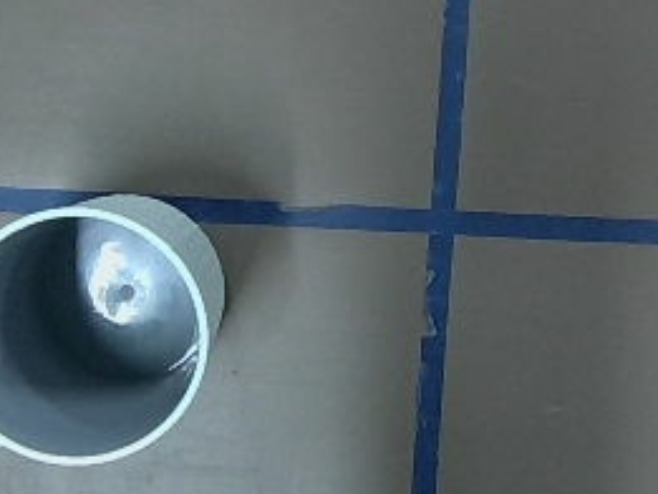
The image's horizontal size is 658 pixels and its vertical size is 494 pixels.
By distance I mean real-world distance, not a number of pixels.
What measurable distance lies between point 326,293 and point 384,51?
9.8cm

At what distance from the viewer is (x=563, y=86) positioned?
45.6 centimetres

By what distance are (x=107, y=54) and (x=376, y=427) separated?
18.2 cm

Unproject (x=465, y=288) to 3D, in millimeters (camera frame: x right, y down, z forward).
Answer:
(54, 17, 466)

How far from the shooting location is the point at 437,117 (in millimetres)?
458

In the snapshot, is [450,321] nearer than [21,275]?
No

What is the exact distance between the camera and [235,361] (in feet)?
1.539

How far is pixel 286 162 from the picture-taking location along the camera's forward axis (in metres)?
0.460

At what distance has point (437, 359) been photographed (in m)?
0.469

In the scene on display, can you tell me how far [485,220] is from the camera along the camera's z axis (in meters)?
0.462

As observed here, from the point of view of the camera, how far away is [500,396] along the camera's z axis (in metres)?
0.471

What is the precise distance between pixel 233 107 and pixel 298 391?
11.7cm

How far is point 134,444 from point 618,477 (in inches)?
8.21

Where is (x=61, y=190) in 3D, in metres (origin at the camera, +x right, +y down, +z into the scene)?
(-0.105, -0.022, 0.461)

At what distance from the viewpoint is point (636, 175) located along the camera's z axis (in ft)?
1.510

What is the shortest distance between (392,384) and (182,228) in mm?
109

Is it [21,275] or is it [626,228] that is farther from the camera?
[626,228]

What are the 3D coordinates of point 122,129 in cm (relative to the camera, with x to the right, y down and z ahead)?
(-8.1, -4.6, 45.8)

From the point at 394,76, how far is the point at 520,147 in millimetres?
57

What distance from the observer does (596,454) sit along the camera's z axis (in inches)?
18.66
